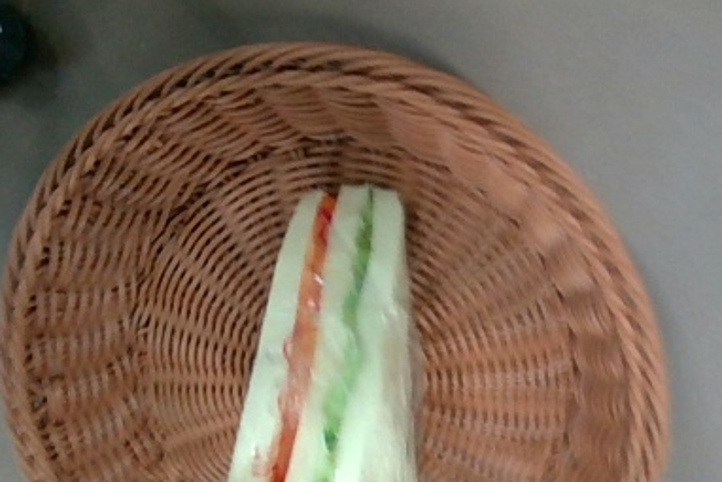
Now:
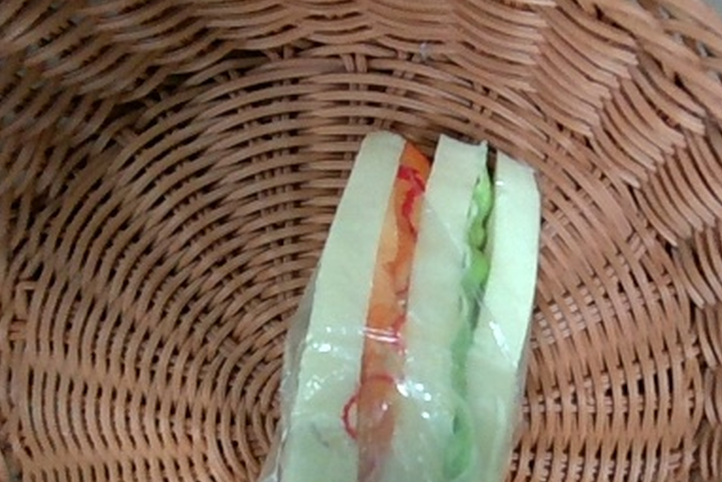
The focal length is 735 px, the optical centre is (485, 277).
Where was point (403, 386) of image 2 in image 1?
[323, 329]
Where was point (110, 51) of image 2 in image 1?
[158, 181]
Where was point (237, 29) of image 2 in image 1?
[226, 151]
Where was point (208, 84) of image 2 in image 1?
[218, 185]
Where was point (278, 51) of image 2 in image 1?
[254, 157]
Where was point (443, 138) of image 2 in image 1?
[345, 190]
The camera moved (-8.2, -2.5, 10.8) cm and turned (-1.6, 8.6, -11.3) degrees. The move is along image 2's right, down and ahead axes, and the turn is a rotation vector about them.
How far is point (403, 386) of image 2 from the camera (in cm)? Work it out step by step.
In image 1: (323, 329)
Lens distortion: small
Without the rotation = (323, 329) rotated by (1.6, -8.6, 11.3) degrees = (198, 265)
Disparity in x = 198 − 403 = -205 px
Pixels from centre = 198 − 485 = -287 px
Depth = (focal length × move right − pixels from centre × move ahead) / disparity = (735 × (-8.2) − (-287) × 10.8) / (-205) = (-6027 − (-3099.6)) / (-205) = -2927.4 / (-205) = 14.3 cm
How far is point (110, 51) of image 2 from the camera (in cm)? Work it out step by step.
In image 1: (158, 181)
Lens distortion: small
Without the rotation = (158, 181) rotated by (1.6, -8.6, 11.3) degrees = (44, 72)
Disparity in x = 44 − 110 = -66 px
Pixels from centre = 44 − 485 = -441 px
Depth = (focal length × move right − pixels from centre × move ahead) / disparity = (735 × (-8.2) − (-441) × 10.8) / (-66) = (-6027 − (-4762.8)) / (-66) = -1264.2 / (-66) = 19.2 cm
